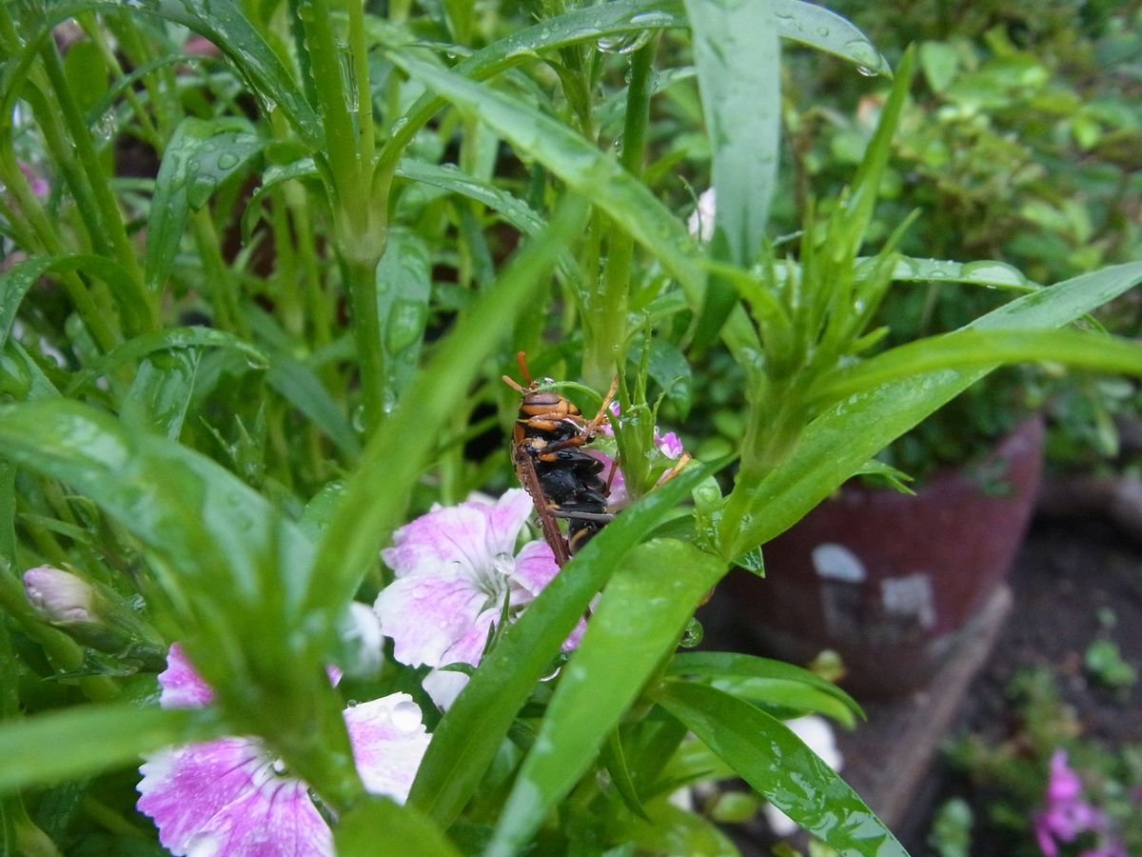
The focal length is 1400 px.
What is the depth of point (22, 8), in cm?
18.1
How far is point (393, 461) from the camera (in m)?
0.12
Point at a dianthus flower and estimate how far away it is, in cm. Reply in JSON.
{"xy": [459, 584], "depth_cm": 17.8}
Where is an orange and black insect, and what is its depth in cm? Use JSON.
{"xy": [559, 464], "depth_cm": 17.8}
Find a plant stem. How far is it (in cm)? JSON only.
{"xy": [620, 241], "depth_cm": 18.2}
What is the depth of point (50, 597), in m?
0.15
